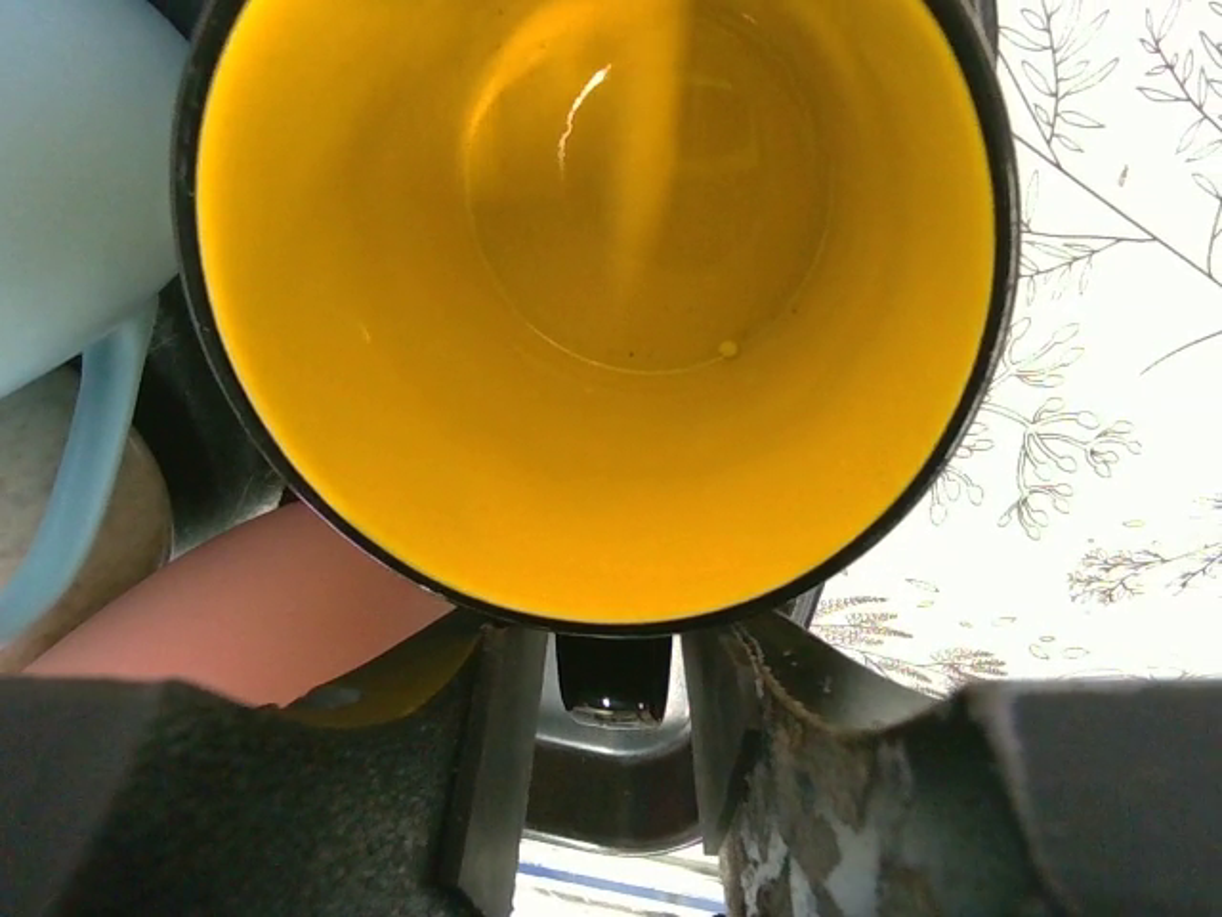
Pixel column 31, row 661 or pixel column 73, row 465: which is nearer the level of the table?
Pixel column 73, row 465
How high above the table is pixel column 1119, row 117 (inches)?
0.0 inches
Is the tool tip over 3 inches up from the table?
No
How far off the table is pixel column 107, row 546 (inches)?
1.7 inches
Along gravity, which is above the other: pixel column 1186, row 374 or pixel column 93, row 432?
Pixel column 93, row 432
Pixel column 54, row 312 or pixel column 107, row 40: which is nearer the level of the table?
Pixel column 107, row 40
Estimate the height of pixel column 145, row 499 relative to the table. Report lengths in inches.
0.9 inches
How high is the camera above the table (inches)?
6.4 inches
